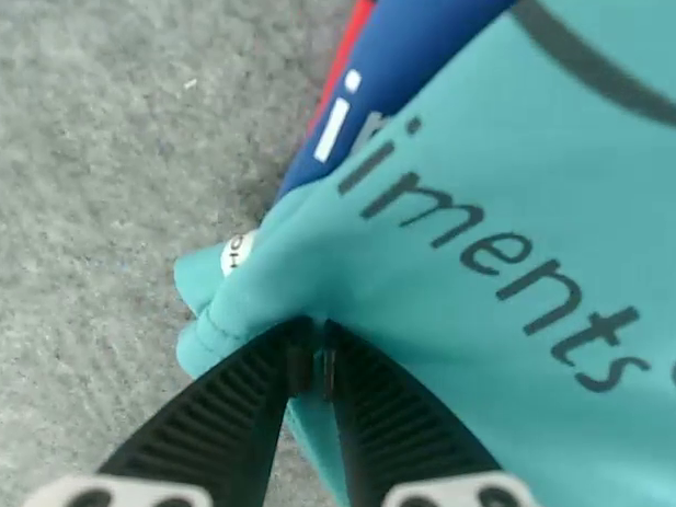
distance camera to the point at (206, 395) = 4 inches.
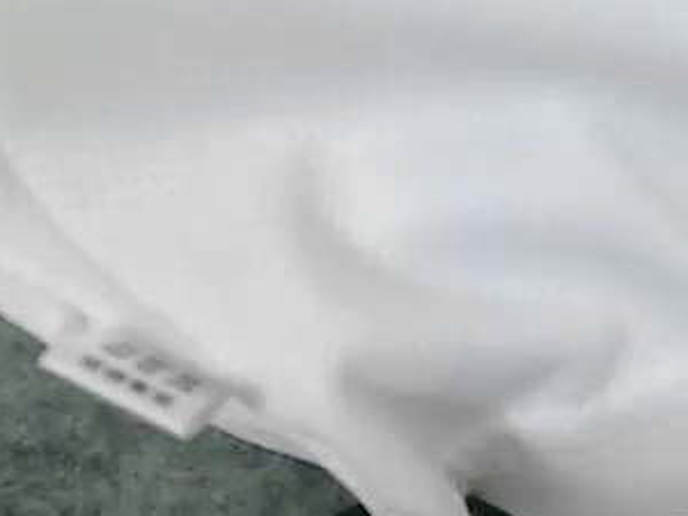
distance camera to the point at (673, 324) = 4 inches.
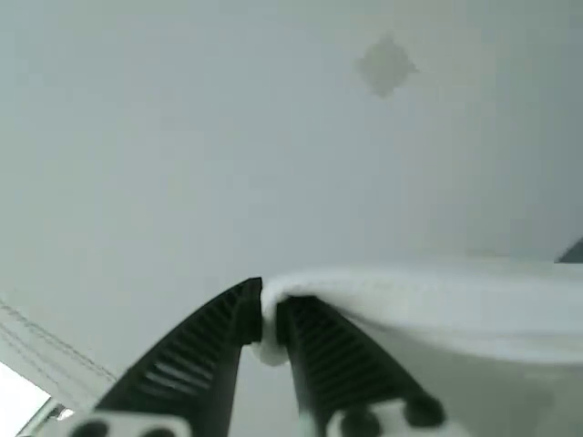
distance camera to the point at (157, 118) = 20 inches.
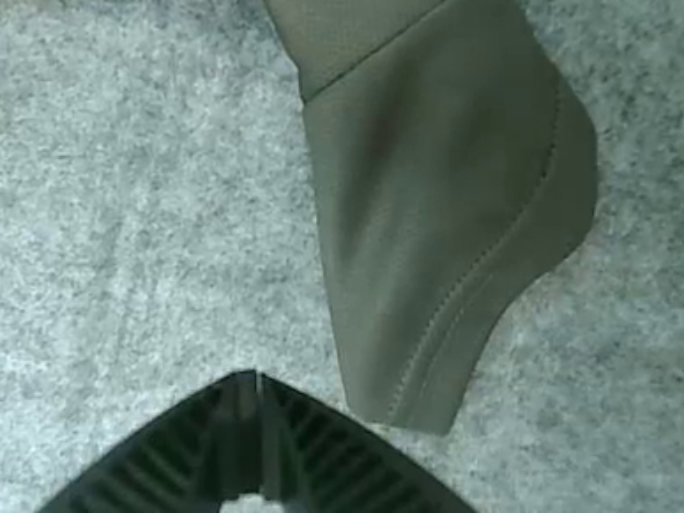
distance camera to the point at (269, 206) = 8 inches.
